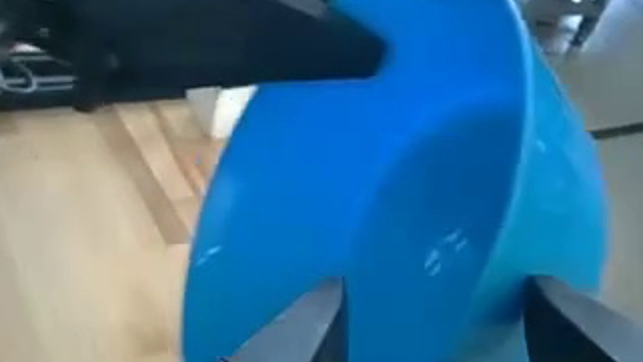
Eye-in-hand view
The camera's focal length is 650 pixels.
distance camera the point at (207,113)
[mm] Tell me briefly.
Roughly 677 mm from the viewpoint.
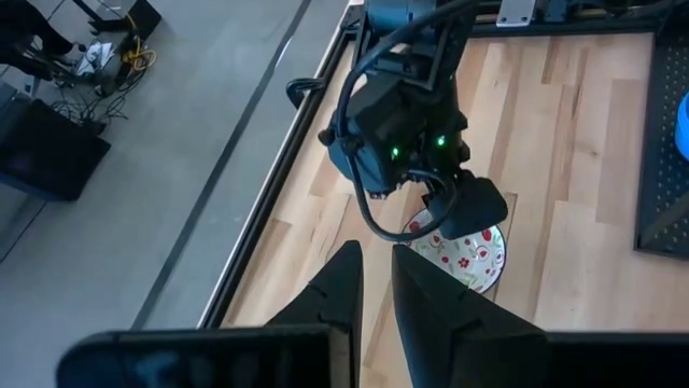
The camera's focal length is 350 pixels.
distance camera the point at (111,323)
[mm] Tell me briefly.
Roughly 1753 mm from the viewpoint.
